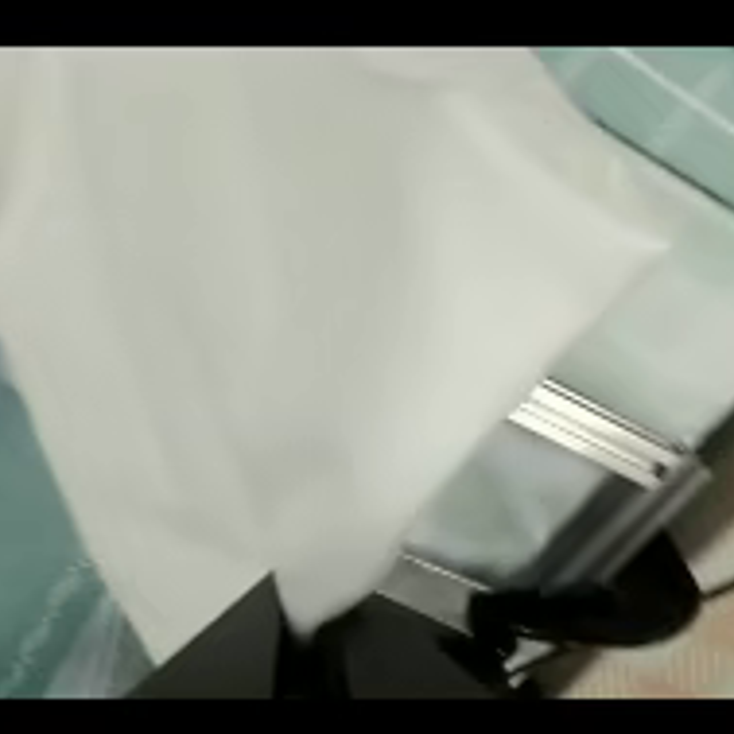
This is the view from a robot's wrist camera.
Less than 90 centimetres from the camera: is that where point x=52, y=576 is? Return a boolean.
true
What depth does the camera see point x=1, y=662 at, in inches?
18.7 inches
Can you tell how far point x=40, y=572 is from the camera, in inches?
17.8 inches
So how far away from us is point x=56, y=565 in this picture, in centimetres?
45.1 centimetres
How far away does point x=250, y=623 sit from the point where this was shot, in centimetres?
15.5 centimetres
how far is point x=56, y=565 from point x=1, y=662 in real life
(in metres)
0.077 metres
